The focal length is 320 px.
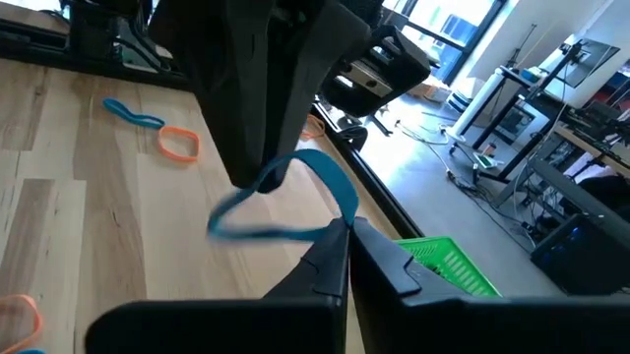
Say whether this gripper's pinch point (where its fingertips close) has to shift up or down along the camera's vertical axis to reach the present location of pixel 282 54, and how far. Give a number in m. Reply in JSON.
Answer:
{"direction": "up", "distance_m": 0.066}

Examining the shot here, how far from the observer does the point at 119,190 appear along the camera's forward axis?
311 mm

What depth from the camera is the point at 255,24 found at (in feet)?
0.35

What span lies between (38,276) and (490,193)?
132.96 inches

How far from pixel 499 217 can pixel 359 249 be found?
3.07 meters

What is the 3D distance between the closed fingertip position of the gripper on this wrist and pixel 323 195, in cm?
33.8

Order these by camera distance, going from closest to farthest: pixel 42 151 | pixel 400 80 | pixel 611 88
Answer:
pixel 400 80 → pixel 42 151 → pixel 611 88

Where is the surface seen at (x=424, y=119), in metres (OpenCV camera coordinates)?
(1.301, -0.718, 4.022)

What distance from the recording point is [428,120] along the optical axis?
13.292 ft

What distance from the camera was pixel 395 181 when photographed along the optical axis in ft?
8.03

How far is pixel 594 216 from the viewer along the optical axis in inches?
86.42

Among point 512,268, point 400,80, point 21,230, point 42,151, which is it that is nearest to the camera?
point 400,80

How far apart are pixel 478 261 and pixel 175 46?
2.31 m

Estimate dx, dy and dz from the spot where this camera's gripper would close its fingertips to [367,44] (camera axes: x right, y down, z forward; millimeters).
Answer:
(14, -87, 58)

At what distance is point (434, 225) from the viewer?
2.18 m

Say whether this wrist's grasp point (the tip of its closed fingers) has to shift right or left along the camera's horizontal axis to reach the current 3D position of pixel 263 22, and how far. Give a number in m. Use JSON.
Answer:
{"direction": "left", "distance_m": 0.030}

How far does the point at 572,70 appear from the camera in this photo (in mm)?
2591

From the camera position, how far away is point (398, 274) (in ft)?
0.22

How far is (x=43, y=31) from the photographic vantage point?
433mm

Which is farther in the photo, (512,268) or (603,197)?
(603,197)

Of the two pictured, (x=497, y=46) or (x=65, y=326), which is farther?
(x=497, y=46)

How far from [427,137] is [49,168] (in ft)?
11.93

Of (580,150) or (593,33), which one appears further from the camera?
(593,33)

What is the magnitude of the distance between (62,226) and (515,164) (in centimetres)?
350.4

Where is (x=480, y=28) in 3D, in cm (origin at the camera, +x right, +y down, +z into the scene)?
(229.9, -214.4, 457.5)

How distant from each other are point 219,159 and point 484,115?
13.705ft

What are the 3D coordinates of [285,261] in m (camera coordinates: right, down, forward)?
(-0.037, 0.087, 0.329)
